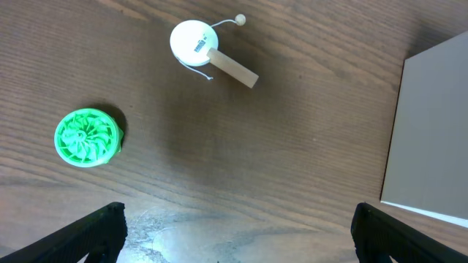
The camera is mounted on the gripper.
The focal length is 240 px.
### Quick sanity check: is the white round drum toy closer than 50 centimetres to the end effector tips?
yes

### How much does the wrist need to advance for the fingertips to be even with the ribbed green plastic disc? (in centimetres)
around 11.4 centimetres

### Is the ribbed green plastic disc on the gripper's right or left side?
left

